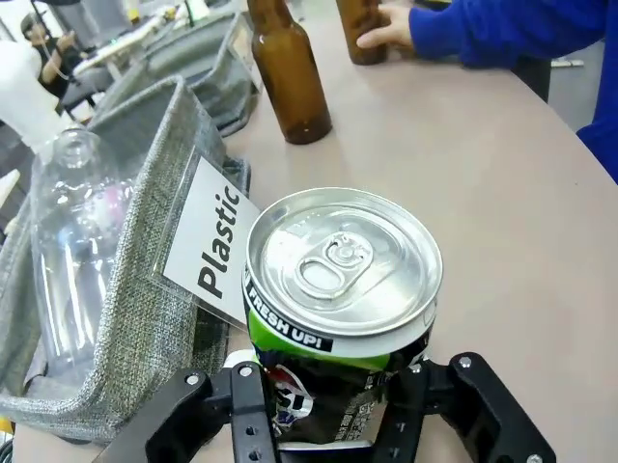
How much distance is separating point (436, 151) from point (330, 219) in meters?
0.229

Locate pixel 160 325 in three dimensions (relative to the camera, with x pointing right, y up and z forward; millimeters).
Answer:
(-78, -45, 167)

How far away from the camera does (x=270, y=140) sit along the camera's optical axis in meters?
0.379

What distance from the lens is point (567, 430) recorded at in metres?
0.138

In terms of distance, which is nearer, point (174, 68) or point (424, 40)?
point (424, 40)

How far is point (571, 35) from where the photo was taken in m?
0.266

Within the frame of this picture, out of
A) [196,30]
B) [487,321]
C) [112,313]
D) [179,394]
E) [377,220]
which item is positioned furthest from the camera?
[196,30]

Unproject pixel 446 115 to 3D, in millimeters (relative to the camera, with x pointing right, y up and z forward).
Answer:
(144, 130, 333)

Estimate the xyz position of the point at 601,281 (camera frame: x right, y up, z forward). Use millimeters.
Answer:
(205, -30, 184)

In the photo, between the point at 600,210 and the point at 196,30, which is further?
the point at 196,30

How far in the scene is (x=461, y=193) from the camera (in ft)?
0.868

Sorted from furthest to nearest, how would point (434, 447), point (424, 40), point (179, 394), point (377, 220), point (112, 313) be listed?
point (424, 40) > point (434, 447) > point (112, 313) > point (377, 220) > point (179, 394)

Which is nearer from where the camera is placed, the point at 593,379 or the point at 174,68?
the point at 593,379

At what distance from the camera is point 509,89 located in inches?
13.46

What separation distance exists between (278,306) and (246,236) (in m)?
0.179

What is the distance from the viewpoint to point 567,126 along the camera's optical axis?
0.283 m

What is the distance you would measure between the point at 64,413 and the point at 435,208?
0.277 metres

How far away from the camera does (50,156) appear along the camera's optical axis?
0.812 feet

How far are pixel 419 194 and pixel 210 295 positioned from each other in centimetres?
18.0

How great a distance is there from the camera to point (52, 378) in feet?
0.768

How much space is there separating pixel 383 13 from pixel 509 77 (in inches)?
7.22

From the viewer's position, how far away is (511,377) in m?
0.170

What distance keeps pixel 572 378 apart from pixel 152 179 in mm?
281
